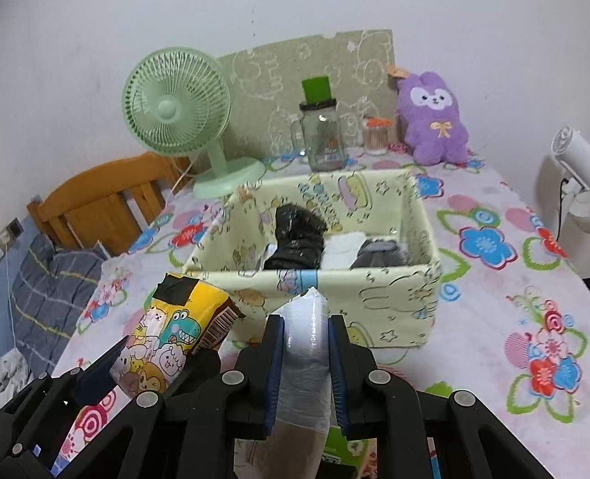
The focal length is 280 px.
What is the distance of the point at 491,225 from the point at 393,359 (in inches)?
9.71

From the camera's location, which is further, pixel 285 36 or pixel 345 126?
pixel 345 126

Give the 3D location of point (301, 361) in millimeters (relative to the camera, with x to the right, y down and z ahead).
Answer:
(2, 50, 106)

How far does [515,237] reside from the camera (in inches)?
11.27

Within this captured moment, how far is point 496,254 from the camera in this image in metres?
0.27

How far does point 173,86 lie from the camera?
383mm

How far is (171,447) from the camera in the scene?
5.9 cm

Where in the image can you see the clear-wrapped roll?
(304,351)

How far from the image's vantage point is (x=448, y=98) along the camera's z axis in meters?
0.46

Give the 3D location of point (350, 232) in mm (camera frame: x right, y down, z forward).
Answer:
(64, -8, 316)

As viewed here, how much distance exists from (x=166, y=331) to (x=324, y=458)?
4.91 inches

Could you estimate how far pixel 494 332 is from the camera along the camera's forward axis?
20.0cm

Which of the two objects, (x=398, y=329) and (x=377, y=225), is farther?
(x=377, y=225)

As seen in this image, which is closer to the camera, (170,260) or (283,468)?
(283,468)

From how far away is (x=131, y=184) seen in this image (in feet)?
2.44

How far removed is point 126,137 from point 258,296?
763 millimetres

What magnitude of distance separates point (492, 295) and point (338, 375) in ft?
0.80

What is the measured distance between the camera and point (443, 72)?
0.49 meters
